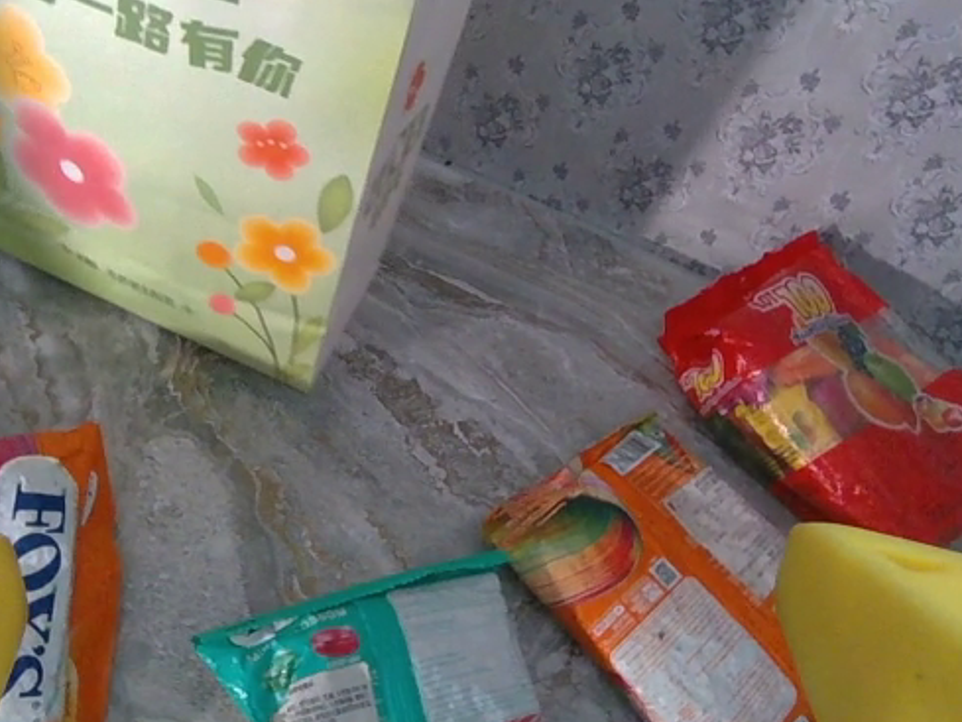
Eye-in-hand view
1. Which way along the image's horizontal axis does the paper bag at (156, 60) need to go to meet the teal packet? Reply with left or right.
Right
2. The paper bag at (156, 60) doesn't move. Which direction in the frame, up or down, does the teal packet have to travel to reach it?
Up
